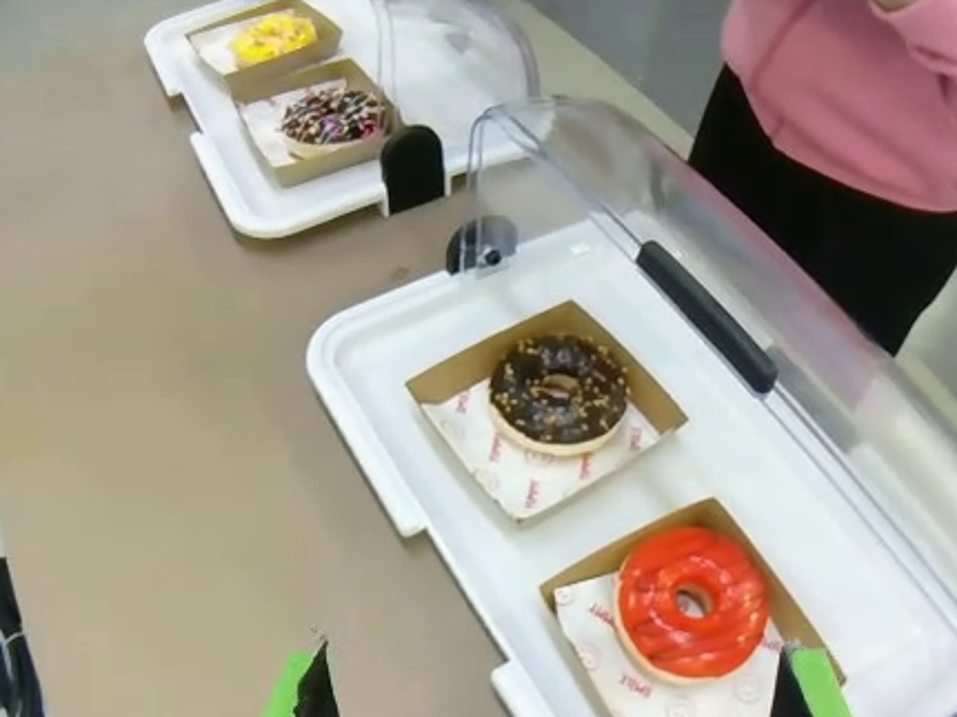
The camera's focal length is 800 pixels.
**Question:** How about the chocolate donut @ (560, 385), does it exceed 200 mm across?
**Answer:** No.

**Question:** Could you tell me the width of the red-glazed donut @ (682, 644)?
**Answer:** It measures about 88 mm.

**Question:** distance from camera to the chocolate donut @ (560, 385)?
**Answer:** It's 537 mm away.

